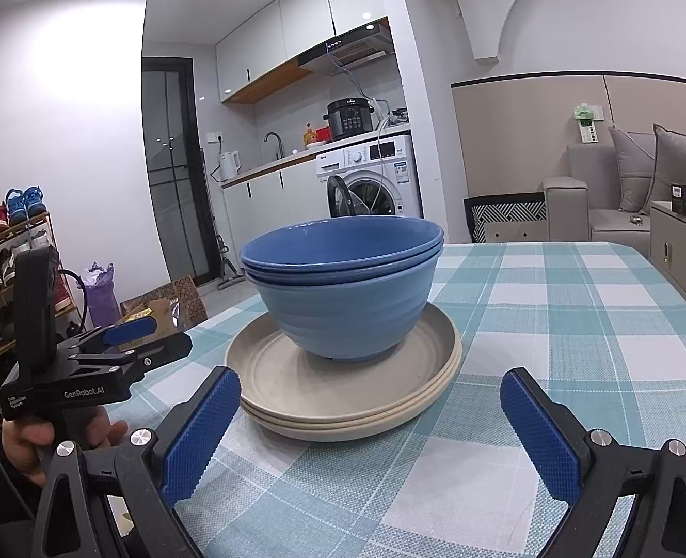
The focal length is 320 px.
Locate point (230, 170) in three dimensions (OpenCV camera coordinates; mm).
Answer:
(-990, -936, 2522)

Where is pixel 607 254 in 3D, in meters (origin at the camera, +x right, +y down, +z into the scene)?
(0.469, -0.046, 0.419)

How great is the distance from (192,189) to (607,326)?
281.6 cm

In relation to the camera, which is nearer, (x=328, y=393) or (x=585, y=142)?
(x=328, y=393)

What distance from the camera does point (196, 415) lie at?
80 millimetres

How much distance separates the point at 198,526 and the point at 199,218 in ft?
8.951

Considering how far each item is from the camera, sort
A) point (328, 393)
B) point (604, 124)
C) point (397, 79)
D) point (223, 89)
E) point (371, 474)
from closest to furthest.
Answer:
point (371, 474), point (328, 393), point (604, 124), point (397, 79), point (223, 89)

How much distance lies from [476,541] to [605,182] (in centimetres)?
192.6

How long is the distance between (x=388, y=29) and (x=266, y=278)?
2.135 m

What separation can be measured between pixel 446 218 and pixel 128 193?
1749 millimetres

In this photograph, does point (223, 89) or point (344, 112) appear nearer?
point (344, 112)

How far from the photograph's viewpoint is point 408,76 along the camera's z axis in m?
1.378

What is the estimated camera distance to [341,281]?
7.50 inches

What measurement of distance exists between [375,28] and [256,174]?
1.388m

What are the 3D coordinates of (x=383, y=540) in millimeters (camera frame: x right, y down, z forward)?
(17, 131, 119)

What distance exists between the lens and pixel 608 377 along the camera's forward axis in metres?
0.174

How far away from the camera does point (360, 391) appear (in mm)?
229

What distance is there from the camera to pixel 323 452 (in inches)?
7.46

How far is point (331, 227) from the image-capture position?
0.337 meters

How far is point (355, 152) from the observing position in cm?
166.5

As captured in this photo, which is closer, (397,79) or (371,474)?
(371,474)

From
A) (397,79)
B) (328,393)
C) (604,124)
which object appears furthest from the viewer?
(397,79)

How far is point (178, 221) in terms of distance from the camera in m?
2.363
